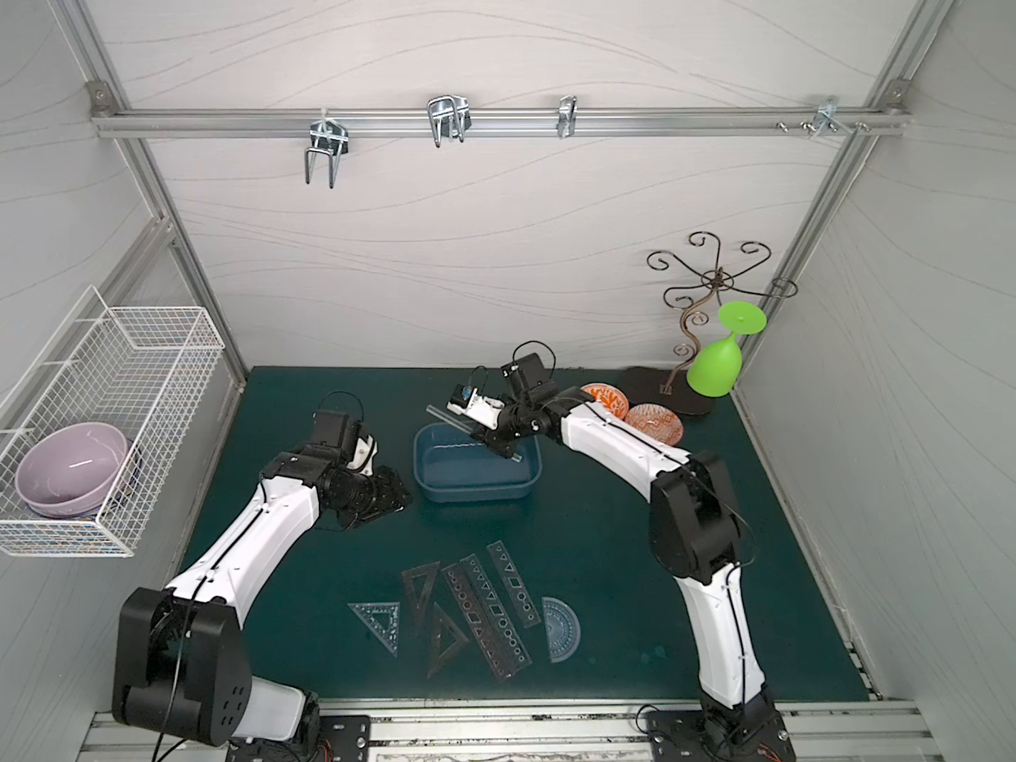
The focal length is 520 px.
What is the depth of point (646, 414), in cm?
111.1
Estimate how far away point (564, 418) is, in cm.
72.0
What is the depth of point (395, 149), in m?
0.877
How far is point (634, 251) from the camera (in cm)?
104.7
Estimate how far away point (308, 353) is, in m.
1.222
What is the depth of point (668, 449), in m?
0.620
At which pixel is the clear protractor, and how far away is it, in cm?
(562, 632), 85.9 cm
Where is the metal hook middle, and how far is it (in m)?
(449, 112), 0.776 m
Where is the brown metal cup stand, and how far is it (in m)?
(673, 391), 1.171 m
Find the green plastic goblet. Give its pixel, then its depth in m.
(714, 371), 0.919 m
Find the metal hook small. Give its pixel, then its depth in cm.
(566, 127), 79.2 cm
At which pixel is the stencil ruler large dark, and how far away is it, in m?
(473, 592), 0.898 m
